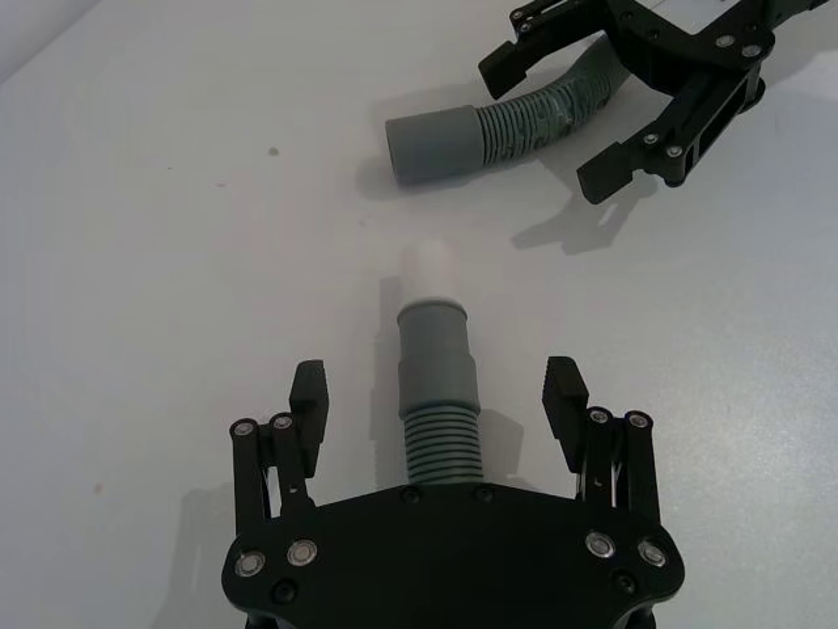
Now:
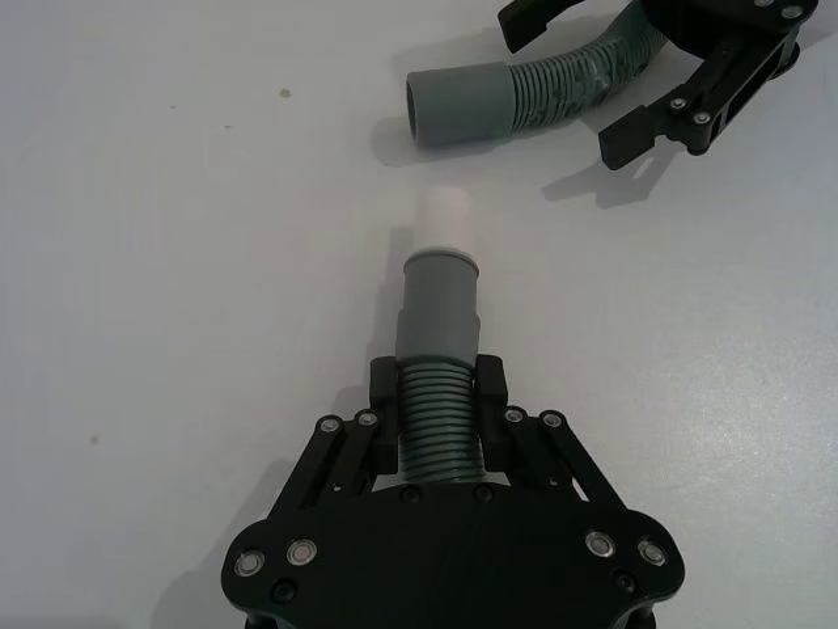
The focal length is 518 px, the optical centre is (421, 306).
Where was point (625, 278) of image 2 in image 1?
[595, 316]
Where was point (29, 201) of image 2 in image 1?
[33, 259]
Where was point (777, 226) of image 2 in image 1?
[739, 260]
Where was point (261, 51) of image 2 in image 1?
[250, 109]
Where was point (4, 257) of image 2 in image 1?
[10, 314]
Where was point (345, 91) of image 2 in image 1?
[329, 144]
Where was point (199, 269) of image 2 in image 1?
[194, 319]
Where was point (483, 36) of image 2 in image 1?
[459, 87]
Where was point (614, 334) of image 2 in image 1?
[586, 371]
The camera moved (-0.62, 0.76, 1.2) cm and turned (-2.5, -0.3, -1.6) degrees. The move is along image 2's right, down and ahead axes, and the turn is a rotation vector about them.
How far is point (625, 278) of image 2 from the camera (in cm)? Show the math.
Same point in image 1: (595, 316)
Lens distortion: small
Corrected for the turn = (595, 316) rotated by (2.5, 0.3, 1.6) degrees = (598, 298)
Shift in x = 598 - 625 = -27 px
Pixels from centre = 598 - 421 = 177 px
Depth = (focal length * move right - pixels from centre * move ahead) / shift = (518 * (-0.62) - 177 * 1.2) / (-27) = (-321.16 - 212.4) / (-27) = -533.56 / (-27) = 19.8 cm
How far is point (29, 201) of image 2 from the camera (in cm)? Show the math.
Same point in image 1: (33, 259)
Lens distortion: small
Corrected for the turn = (33, 259) rotated by (2.5, 0.3, 1.6) degrees = (37, 226)
Shift in y = 226 - 201 = 25 px
Pixels from centre = 226 - 306 = -80 px
Depth = (focal length * move down - pixels from centre * move ahead) / shift = (518 * 0.76 - (-80) * 1.2) / 25 = (393.68 - (-96)) / 25 = 489.68 / 25 = 19.6 cm
